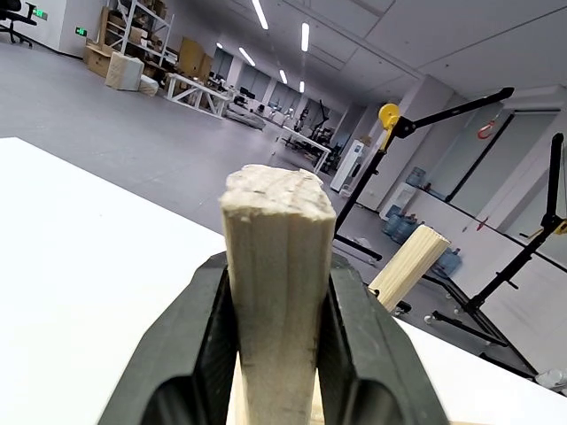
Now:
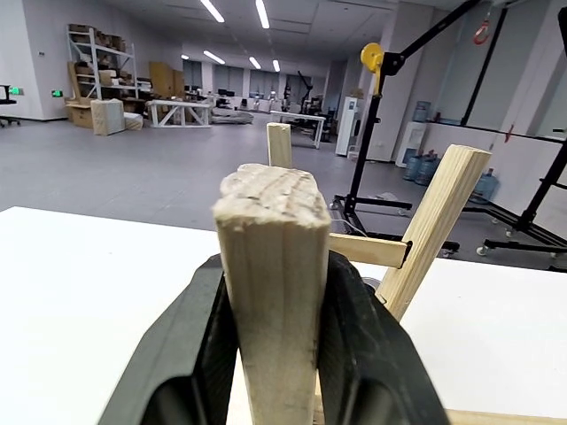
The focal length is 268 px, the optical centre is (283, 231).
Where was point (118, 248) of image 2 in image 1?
[109, 216]
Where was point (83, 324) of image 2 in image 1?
[59, 282]
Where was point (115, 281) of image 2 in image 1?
[99, 248]
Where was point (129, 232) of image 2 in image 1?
[123, 203]
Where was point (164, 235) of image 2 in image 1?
[156, 217]
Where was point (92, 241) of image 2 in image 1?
[85, 200]
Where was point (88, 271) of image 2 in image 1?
[75, 230]
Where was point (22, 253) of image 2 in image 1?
[13, 190]
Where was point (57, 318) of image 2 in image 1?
[35, 267]
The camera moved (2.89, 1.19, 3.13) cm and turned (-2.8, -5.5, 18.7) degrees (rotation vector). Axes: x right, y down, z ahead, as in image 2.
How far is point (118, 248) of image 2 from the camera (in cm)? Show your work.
Match in image 1: (109, 216)
Lens distortion: small
Corrected for the turn = (109, 216) rotated by (2.8, 5.5, -18.7) degrees = (145, 254)
Disparity in x = 145 - 118 = 27 px
Pixels from centre = 145 - 283 = -138 px
Depth = (focal length · move right - pixels from centre · move ahead) / disparity = (268 · 2.89 - (-138) · 3.13) / 27 = (774.52 - (-431.94)) / 27 = 1206.46 / 27 = 44.7 cm
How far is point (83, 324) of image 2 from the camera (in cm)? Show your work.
Match in image 1: (59, 282)
Lens distortion: small
Corrected for the turn = (59, 282) rotated by (2.8, 5.5, -18.7) degrees = (125, 325)
Disparity in x = 125 - 83 = 42 px
Pixels from centre = 125 - 283 = -158 px
Depth = (focal length · move right - pixels from centre · move ahead) / disparity = (268 · 2.89 - (-158) · 3.13) / 42 = (774.52 - (-494.54)) / 42 = 1269.06 / 42 = 30.2 cm
